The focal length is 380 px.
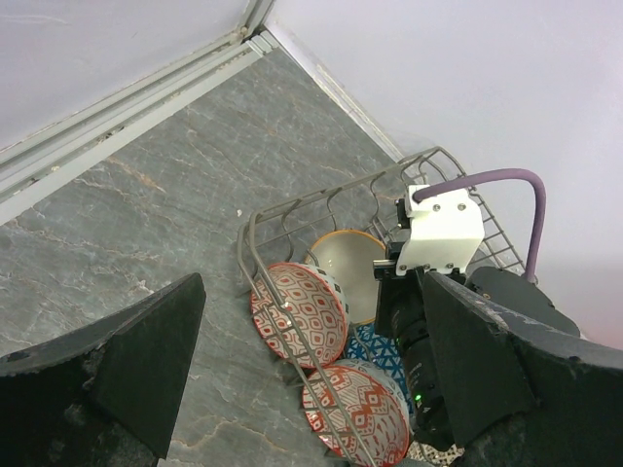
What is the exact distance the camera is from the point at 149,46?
1.624 ft

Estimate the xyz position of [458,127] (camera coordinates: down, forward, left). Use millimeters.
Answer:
(-177, 639, -239)

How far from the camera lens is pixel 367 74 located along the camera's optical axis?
0.660m

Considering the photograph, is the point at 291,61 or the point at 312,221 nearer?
the point at 312,221

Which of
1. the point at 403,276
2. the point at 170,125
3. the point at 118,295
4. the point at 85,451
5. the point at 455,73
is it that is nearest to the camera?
the point at 85,451

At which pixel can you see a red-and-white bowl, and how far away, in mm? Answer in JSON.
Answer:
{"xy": [360, 423], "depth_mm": 364}

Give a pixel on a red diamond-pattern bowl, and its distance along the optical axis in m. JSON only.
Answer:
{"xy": [302, 311], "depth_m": 0.389}

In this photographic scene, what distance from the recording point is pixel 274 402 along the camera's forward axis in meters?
0.410

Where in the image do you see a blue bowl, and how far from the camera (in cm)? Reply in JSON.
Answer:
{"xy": [375, 345], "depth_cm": 43.3}

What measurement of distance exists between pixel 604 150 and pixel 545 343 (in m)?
0.636

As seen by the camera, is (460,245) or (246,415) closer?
(460,245)

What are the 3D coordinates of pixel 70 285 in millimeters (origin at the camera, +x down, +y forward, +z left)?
(49, 351, 231)

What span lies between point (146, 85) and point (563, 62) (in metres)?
0.579

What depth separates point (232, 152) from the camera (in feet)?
1.702

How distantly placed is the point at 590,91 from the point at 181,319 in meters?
0.625

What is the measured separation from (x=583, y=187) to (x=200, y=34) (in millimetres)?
656

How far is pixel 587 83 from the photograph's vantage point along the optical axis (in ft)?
1.706

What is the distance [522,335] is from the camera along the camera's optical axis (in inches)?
3.14

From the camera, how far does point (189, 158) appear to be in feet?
1.567

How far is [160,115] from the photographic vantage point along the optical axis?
487 mm
